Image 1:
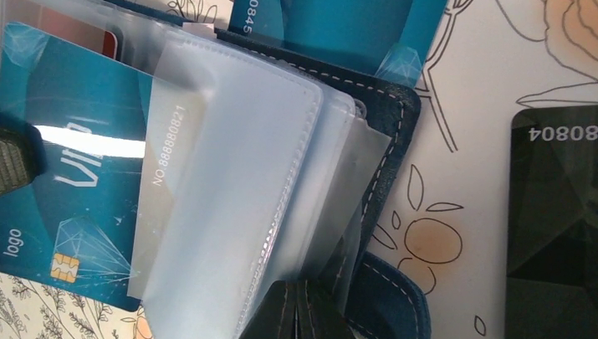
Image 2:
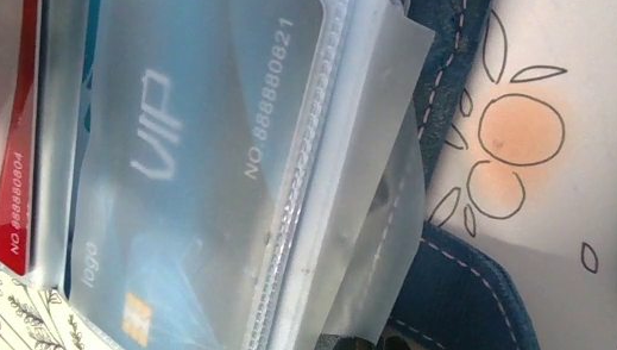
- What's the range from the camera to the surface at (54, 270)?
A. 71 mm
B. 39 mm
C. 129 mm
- C.
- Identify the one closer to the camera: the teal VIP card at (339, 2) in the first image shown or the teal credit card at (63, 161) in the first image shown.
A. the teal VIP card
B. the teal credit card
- A.
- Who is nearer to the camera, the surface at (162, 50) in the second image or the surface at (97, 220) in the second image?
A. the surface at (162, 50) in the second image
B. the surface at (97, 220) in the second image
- A.
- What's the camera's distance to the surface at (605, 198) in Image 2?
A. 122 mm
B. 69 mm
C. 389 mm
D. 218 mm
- B.
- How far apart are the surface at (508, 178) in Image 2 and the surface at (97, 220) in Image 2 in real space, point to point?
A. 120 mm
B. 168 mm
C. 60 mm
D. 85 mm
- D.
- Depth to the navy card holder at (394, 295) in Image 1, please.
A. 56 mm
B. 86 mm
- B.
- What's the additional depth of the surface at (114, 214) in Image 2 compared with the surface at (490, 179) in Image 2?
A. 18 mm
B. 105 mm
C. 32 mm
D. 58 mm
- C.
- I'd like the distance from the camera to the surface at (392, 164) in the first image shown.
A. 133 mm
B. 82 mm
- B.
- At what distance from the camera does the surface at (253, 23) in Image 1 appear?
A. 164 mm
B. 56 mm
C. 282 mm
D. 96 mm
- D.
